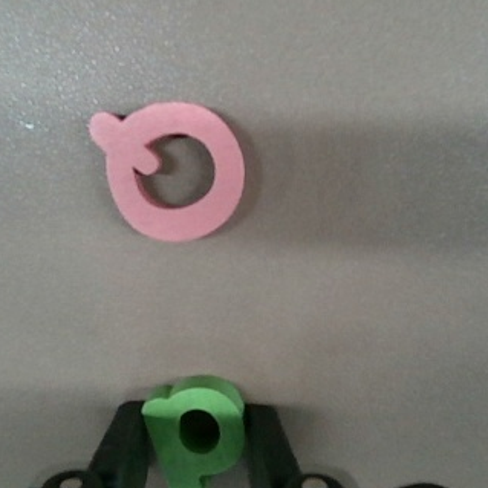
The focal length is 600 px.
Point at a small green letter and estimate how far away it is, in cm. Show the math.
Position in the image: (193, 416)
Opposite edges: (156, 455), (243, 425)
Span in the image = sqrt((243 - 156)**2 + (455 - 425)**2) = 92 px
Physical span ~ 2.4 cm
Distance = focal length * physical span / span in the image = 600 * 2.4 / 92 = 15.7 cm
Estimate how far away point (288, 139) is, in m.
0.143
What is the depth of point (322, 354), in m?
0.152
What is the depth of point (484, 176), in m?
0.142
